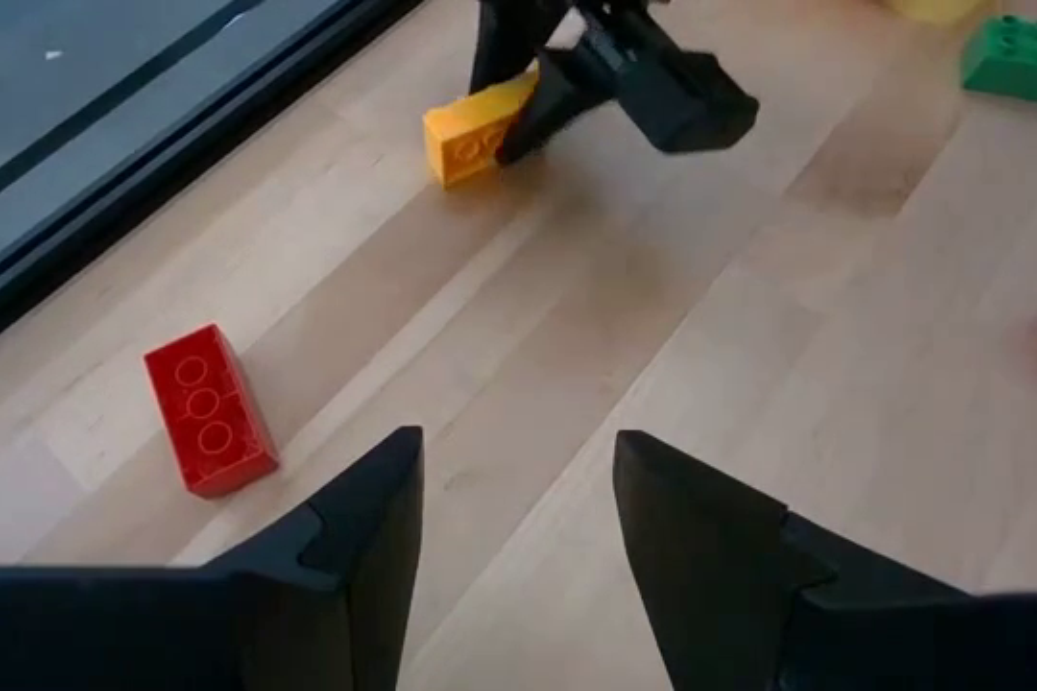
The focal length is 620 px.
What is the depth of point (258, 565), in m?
0.06
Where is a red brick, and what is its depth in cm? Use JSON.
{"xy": [212, 407], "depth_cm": 24.7}
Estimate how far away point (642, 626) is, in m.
0.22
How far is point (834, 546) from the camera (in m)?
0.07
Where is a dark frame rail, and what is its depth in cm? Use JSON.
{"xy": [104, 238], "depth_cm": 30.7}
